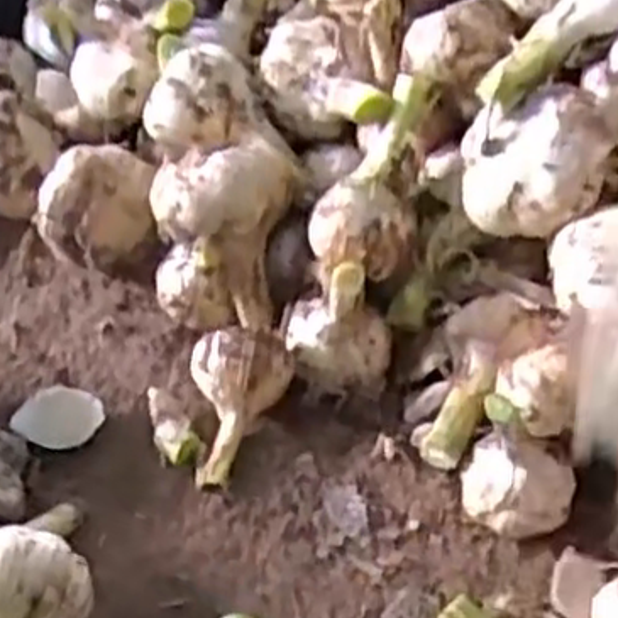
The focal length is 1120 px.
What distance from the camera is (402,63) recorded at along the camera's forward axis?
52.8 cm

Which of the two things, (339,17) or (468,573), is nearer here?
(468,573)

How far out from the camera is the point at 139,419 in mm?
534

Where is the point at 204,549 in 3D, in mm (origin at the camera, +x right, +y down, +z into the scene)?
(-46, 107, 490)

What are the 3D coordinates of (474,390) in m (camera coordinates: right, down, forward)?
(0.074, 0.037, 0.510)

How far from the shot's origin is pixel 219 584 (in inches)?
18.85

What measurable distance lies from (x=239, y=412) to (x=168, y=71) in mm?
175

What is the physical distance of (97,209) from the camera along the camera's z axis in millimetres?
554

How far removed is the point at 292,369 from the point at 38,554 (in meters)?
0.151

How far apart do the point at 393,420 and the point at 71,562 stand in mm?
175

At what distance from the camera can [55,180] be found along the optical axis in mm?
551

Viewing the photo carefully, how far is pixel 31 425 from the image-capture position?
20.55 inches

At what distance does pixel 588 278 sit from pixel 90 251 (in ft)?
0.796

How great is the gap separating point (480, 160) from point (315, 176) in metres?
0.099

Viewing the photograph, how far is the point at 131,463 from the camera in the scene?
52.0 cm

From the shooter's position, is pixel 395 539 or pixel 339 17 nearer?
pixel 395 539

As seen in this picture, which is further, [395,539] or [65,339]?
[65,339]

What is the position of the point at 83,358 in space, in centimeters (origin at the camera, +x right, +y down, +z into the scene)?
(-11.3, 2.5, 56.0)

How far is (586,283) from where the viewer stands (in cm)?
46.8

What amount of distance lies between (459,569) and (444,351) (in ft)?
0.328

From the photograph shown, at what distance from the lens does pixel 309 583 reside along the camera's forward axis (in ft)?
1.567
